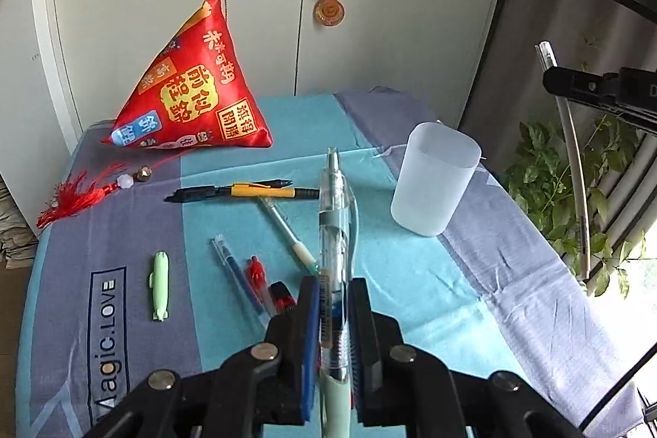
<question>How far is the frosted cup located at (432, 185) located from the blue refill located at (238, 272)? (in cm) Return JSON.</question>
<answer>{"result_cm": 19.2}</answer>
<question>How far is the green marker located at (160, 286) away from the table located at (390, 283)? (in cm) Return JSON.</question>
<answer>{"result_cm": 20.6}</answer>
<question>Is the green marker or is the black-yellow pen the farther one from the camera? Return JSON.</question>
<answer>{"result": "black-yellow pen"}</answer>
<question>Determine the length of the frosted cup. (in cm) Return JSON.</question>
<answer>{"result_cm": 11.7}</answer>
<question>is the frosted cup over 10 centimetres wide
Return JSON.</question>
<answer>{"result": false}</answer>
